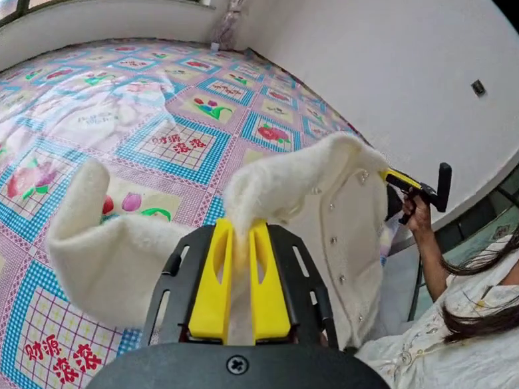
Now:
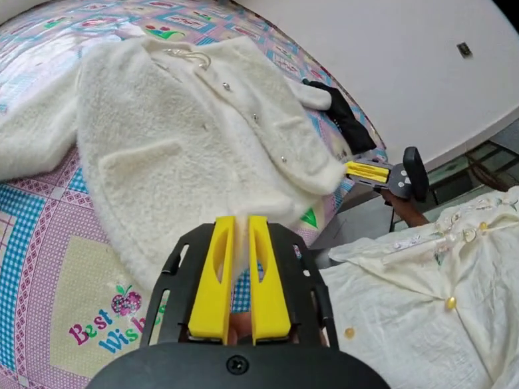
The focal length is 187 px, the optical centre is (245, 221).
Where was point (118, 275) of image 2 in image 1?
hidden
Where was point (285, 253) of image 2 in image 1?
on the gripper
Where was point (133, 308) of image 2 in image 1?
hidden
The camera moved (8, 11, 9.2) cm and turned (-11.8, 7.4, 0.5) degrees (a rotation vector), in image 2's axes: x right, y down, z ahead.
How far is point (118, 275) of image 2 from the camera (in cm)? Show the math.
In image 1: hidden, so can't triangulate
Estimated depth ≈ 17.2 cm
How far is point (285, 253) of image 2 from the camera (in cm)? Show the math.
In image 1: it moves with the camera, so can't triangulate
Estimated depth ≈ 9.4 cm
